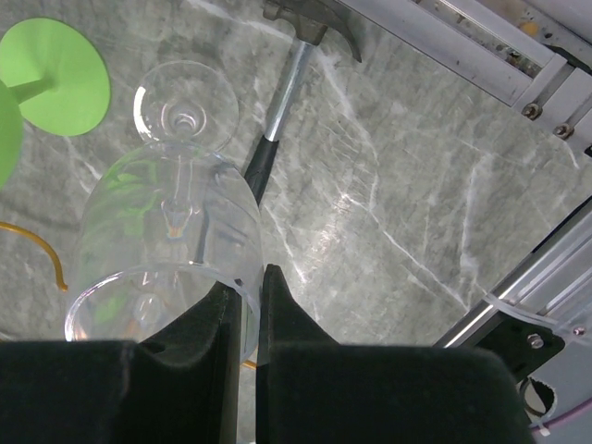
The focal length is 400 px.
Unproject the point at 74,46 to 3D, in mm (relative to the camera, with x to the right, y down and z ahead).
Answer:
(-140, -111, 243)

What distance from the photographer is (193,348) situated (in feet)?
0.235

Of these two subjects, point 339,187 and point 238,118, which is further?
point 339,187

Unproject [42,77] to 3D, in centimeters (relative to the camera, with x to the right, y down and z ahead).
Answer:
(-16.7, -9.5, 25.0)

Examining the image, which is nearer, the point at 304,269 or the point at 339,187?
the point at 339,187

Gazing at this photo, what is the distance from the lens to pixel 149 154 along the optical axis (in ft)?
0.470

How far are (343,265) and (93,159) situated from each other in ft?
0.687

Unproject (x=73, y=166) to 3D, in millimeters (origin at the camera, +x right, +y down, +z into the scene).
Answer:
(-166, -42, 286)

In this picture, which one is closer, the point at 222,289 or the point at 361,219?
the point at 222,289

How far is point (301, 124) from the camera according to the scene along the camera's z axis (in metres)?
0.274

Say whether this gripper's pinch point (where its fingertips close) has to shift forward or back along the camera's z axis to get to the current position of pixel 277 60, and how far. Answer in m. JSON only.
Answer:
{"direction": "forward", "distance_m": 0.104}

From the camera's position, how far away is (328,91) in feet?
0.862

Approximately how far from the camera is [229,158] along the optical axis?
284mm

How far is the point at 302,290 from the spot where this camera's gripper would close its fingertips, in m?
0.202

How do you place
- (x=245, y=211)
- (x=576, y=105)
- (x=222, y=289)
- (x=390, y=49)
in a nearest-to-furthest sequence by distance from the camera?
(x=222, y=289) → (x=245, y=211) → (x=390, y=49) → (x=576, y=105)

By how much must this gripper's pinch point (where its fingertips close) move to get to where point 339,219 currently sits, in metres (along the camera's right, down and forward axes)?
(0.048, -0.020, 0.162)

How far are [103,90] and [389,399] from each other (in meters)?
0.283

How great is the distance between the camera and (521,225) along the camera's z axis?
314 mm

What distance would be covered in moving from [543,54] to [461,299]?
0.194 metres

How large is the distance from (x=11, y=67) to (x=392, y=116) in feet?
0.831

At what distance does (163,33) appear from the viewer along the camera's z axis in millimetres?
243

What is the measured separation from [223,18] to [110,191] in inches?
6.16

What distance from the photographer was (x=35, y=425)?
0.091 ft

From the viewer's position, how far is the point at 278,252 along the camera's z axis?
32.5cm

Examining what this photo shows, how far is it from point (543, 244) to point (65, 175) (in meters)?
0.372

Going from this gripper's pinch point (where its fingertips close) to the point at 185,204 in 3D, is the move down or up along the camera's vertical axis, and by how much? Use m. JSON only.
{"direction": "up", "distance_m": 0.023}

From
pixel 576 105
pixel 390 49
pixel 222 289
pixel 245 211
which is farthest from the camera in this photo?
pixel 576 105
